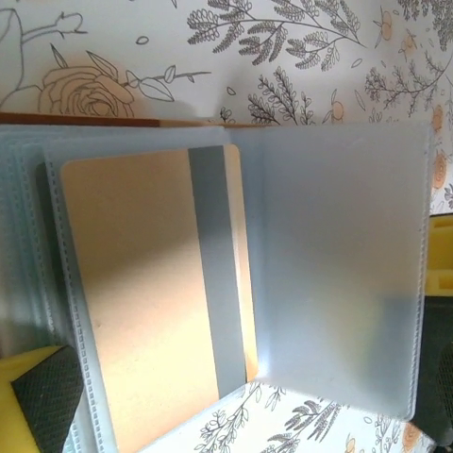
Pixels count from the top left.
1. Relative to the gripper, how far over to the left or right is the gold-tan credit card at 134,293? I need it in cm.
left by 3.1cm
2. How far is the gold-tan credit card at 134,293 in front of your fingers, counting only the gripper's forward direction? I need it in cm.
0.5cm
